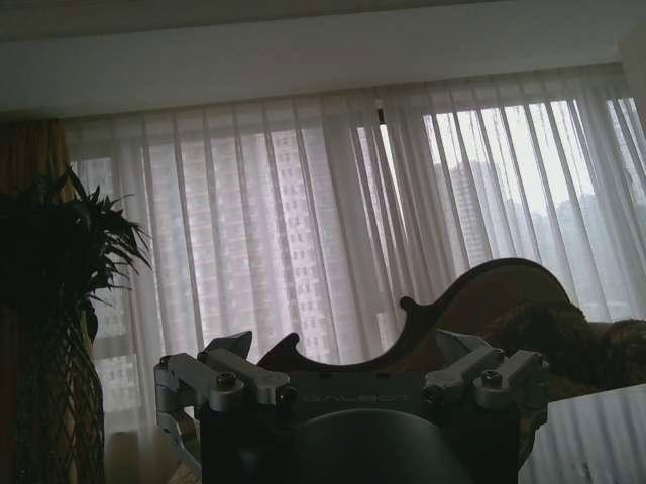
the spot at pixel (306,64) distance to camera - 2.066 metres.
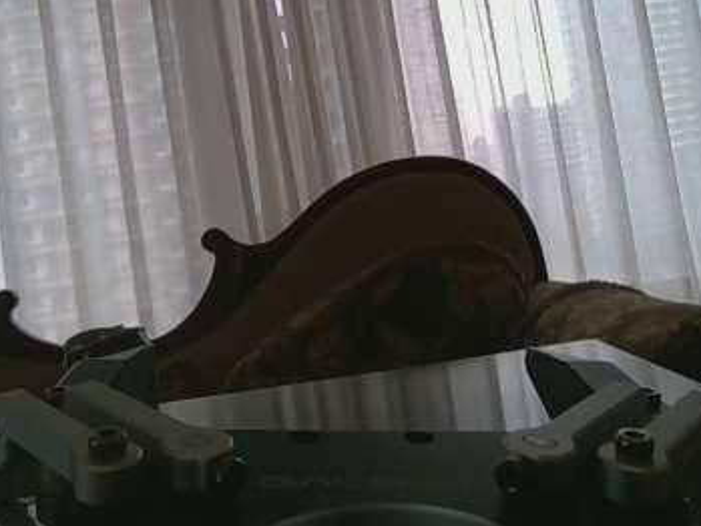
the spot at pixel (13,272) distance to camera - 2.483 metres.
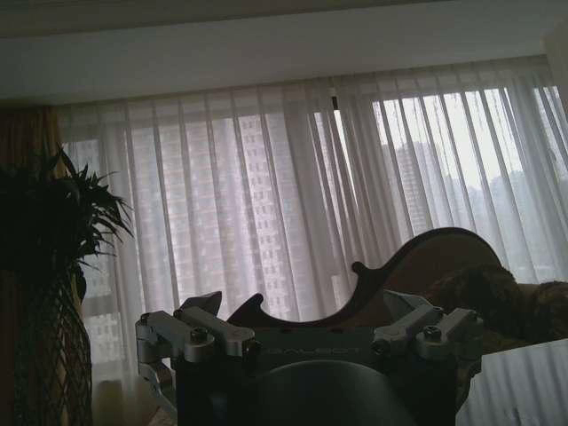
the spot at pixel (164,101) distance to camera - 2.485 metres.
